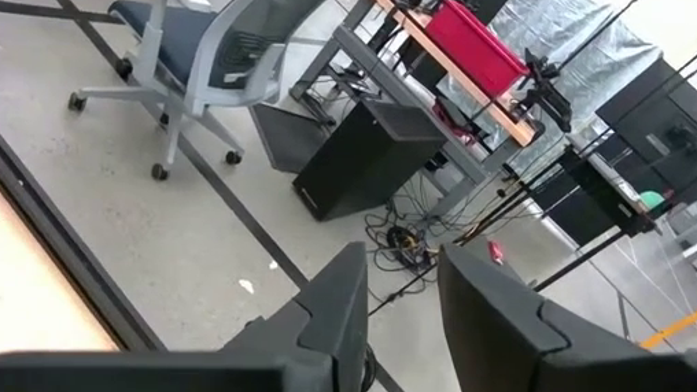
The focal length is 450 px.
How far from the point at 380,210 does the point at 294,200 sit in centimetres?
56.6

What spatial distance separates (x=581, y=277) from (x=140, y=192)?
360.6 centimetres

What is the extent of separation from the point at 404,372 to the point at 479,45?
152.8cm

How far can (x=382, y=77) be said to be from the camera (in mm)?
2312

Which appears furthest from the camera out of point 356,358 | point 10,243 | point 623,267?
point 623,267

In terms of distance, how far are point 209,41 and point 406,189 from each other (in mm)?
1563

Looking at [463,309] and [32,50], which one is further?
[32,50]

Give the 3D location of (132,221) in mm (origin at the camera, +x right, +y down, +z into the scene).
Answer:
(-701, 82, 1456)

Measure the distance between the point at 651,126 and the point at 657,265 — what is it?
13.577ft

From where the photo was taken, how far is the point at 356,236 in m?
2.159

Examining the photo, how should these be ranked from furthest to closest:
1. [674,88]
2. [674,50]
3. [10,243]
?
[674,50]
[674,88]
[10,243]

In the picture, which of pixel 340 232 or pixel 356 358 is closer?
pixel 356 358

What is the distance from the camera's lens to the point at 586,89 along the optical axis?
3.459 metres

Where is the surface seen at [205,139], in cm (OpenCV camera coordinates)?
(-62.4, -24.9, 194.2)

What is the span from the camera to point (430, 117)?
2.241 m

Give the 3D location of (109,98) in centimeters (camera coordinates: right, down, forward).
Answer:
(-89.7, -36.9, 166.9)

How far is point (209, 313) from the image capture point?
140.8 centimetres

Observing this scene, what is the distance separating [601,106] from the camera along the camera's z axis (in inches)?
80.99

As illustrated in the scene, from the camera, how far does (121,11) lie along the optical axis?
1443 mm

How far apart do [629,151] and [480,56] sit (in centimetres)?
85.8

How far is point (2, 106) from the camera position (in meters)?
1.437

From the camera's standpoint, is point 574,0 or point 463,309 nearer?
point 463,309

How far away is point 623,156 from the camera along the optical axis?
2.128 meters
